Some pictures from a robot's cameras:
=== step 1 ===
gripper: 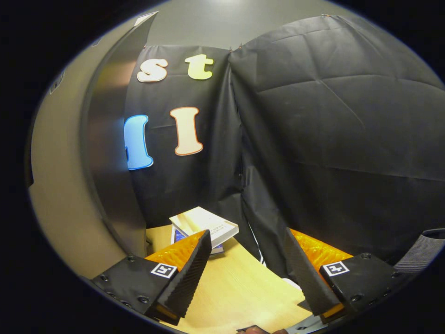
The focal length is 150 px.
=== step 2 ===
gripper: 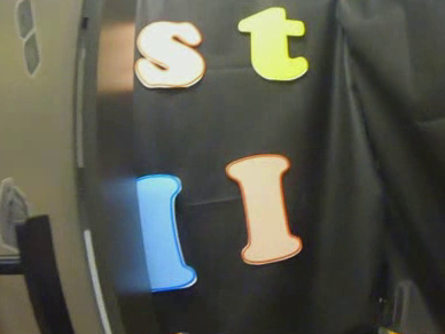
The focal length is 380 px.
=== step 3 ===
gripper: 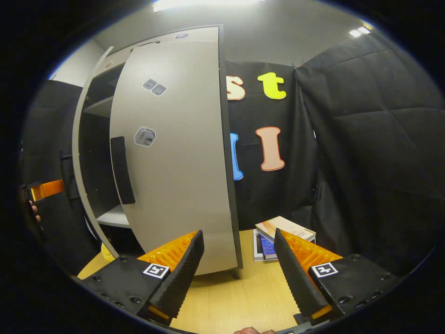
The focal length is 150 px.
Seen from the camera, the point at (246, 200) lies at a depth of 820mm.
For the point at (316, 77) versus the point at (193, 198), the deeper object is the point at (316, 77).
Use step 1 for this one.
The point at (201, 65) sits 757mm from the camera.
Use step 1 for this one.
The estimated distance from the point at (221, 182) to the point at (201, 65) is 882mm.
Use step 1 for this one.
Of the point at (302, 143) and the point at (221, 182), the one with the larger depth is the point at (221, 182).
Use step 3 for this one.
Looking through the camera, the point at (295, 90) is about 848mm away.
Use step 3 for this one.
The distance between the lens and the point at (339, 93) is 494mm.
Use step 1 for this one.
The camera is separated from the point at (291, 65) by 437mm.
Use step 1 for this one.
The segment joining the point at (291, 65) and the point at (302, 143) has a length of 405mm.
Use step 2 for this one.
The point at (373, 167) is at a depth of 893mm.
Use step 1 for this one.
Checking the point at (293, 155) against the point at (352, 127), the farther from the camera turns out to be the point at (293, 155).
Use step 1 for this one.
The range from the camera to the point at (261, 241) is 773mm.
